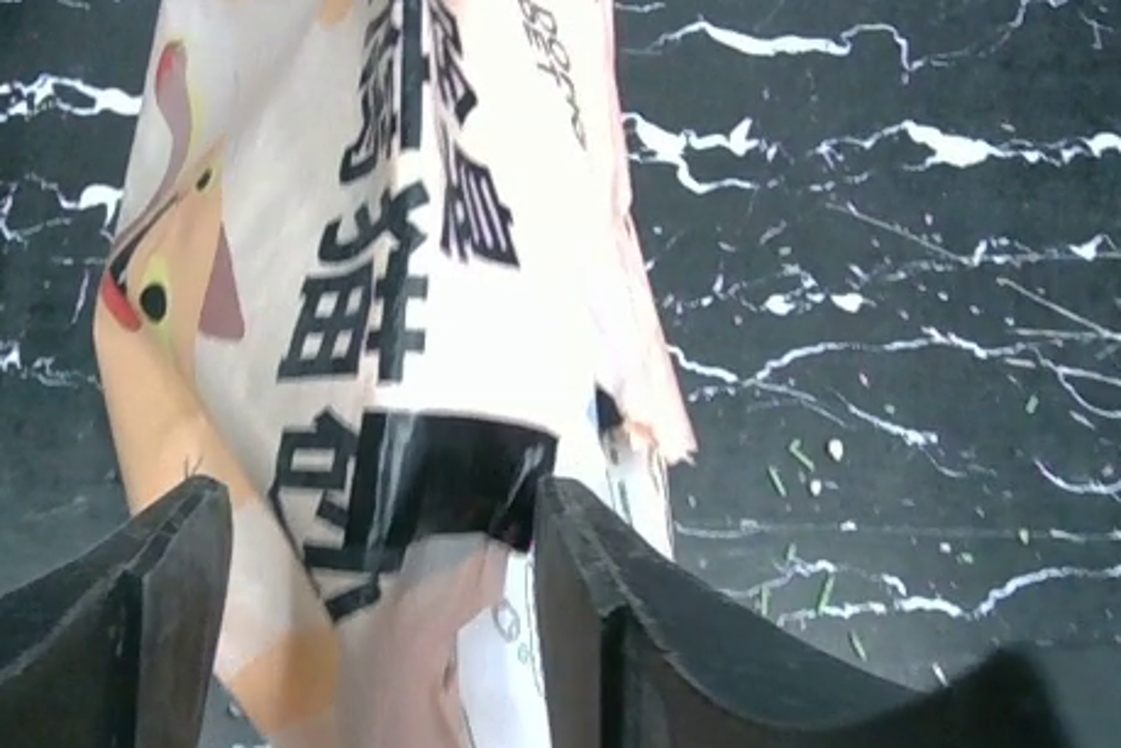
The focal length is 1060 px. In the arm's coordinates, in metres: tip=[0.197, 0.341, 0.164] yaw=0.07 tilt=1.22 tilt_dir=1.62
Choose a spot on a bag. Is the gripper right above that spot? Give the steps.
Bag: pixel (374, 326)
Where the gripper would land: (376, 500)
Offset right in the picture ~ 0.000 m
Offset up in the picture ~ 0.020 m
Picture right, in the arm's axes = (cos(yaw), sin(yaw)) = (cos(0.07), sin(0.07)) = (0.998, 0.070)
Picture up, in the arm's axes = (-sin(yaw), cos(yaw)) = (-0.070, 0.998)
Move = offset right * picture right + offset up * picture up = 0.000 * (0.998, 0.070) + 0.020 * (-0.070, 0.998) = (-0.001, 0.020) m
Goal = tip + move = (0.197, 0.341) + (-0.001, 0.020) = (0.196, 0.361) m
Distance to move = sqrt((-0.001)**2 + 0.020**2) = 0.02002 m
Lined up (within 0.02 m)? 0.02002 >= 0.02, so no
